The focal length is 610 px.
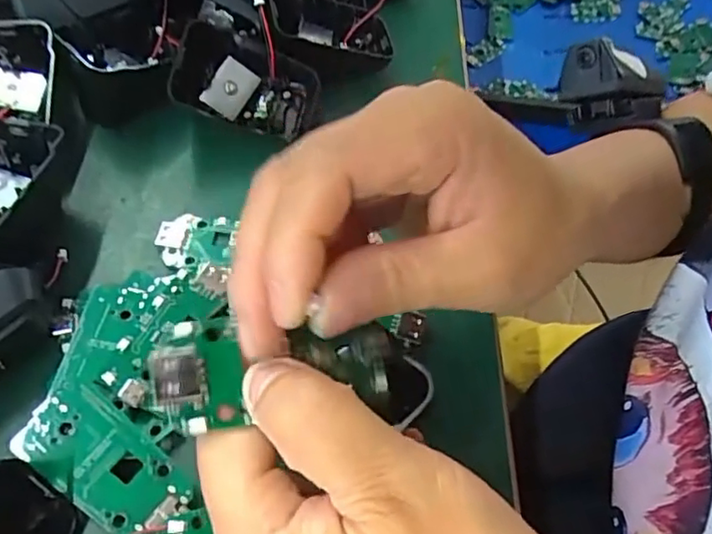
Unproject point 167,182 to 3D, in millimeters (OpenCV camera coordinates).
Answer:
(-93, -42, 303)

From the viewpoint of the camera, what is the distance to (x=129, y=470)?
0.214 m

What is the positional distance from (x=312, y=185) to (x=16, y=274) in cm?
14.0

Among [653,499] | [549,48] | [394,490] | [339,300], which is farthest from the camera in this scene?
[549,48]

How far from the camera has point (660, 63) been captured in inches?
30.81

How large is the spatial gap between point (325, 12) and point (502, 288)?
24.2 cm

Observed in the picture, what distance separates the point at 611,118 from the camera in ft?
1.002

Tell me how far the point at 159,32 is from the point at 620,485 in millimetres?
317

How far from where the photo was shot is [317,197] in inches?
5.57

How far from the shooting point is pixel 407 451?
0.456 feet

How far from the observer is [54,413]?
0.216 metres

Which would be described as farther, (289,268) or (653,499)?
(653,499)

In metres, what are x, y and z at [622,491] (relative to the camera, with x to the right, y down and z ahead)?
(0.109, 0.092, 0.248)

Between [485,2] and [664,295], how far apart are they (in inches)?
26.49

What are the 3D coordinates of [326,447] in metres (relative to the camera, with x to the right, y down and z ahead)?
(-0.006, 0.040, 0.135)

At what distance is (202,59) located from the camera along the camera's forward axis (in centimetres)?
29.6

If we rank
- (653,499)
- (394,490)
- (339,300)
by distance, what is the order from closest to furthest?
(394,490), (339,300), (653,499)

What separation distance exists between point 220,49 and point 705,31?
74.7 centimetres

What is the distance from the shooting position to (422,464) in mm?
137

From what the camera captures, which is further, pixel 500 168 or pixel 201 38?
pixel 201 38

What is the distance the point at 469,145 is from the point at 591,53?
0.180 m

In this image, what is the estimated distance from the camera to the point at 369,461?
0.134m

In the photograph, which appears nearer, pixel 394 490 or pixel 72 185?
pixel 394 490
